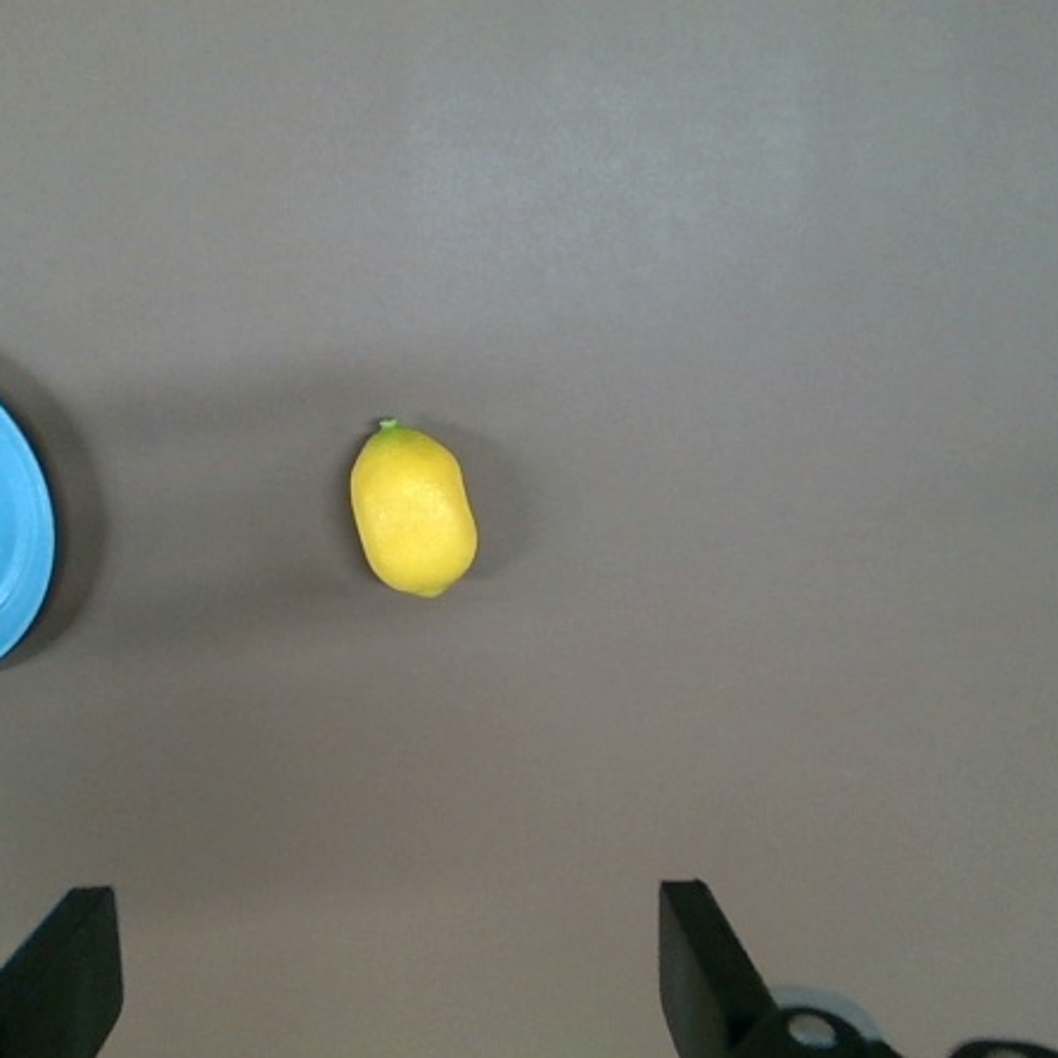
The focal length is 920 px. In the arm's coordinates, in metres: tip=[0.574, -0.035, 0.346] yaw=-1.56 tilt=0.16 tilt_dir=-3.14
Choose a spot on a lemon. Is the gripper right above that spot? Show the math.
Lemon: at (411, 508)
Going straight down, the gripper lands at: (422, 518)
Gap right in the image ~ -0.005 m
Gap up in the image ~ 0.005 m
Image right, in the arm's axes = (cos(yaw), sin(yaw)) = (cos(-1.56), sin(-1.56)) = (0.011, -1.000)
Image up, in the arm's axes = (-sin(yaw), cos(yaw)) = (1.000, 0.011)
Move = gap right * image right + gap up * image up = -0.005 * (0.011, -1.000) + 0.005 * (1.000, 0.011) = (0.005, 0.005) m
New position = tip + move = (0.574, -0.035) + (0.005, 0.005) = (0.579, -0.030) m
Distance to move = sqrt(0.005**2 + 0.005**2) = 0.007 m
Lined up (within 0.02 m)? 0.007 < 0.02, so yes
